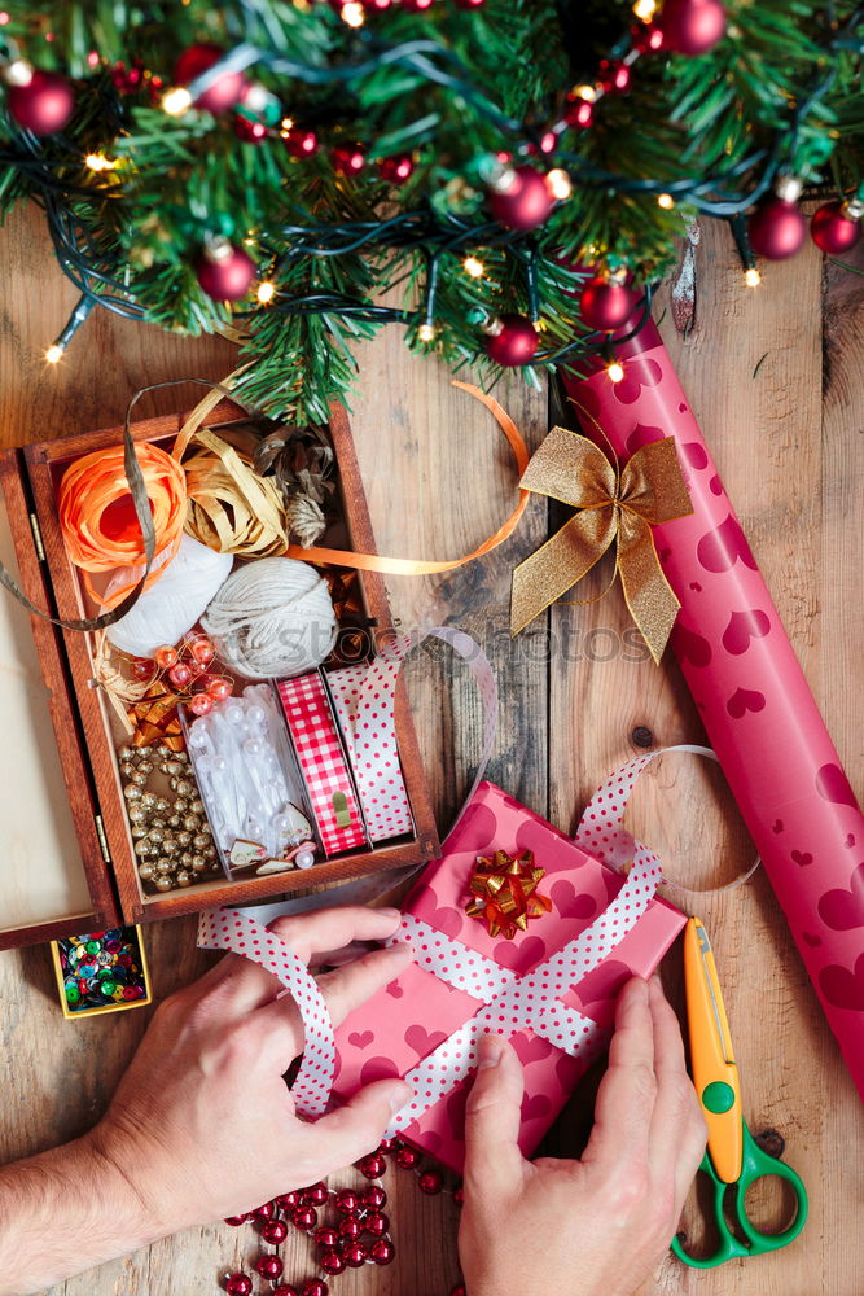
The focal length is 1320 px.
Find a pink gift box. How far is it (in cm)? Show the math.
Pixel: (450, 1008)
Edges: (403, 1133), (578, 849)
Size in the image = sqrt((578 - 403)^2 + (1133 - 849)^2) = 334 px
Physical size ≈ 16.1 cm
Distance from the camera = focal length * physical size / size in the image = 1320 * 16.1 / 334 = 63.6 cm
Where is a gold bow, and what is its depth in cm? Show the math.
Pixel: (604, 526)
Edges: (604, 454), (656, 661)
Size in the image = sqrt((656 - 604)^2 + (661 - 454)^2) = 213 px
Physical size ≈ 10.1 cm
Distance from the camera = focal length * physical size / size in the image = 1320 * 10.1 / 213 = 62.6 cm
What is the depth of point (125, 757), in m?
0.610
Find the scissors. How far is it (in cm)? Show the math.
Pixel: (727, 1117)
Edges: (691, 920), (750, 1255)
Size in the image = sqrt((750 - 691)^2 + (1255 - 920)^2) = 340 px
Physical size ≈ 16.7 cm
Distance from the camera = focal length * physical size / size in the image = 1320 * 16.7 / 340 = 64.8 cm
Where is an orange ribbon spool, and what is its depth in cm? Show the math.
Pixel: (115, 513)
Edges: (78, 567), (165, 451)
Size in the image = sqrt((165 - 78)^2 + (567 - 451)^2) = 145 px
Physical size ≈ 6.3 cm
Distance from the camera = focal length * physical size / size in the image = 1320 * 6.3 / 145 = 57.4 cm
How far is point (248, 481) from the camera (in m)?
0.594
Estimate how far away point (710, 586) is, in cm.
61.8
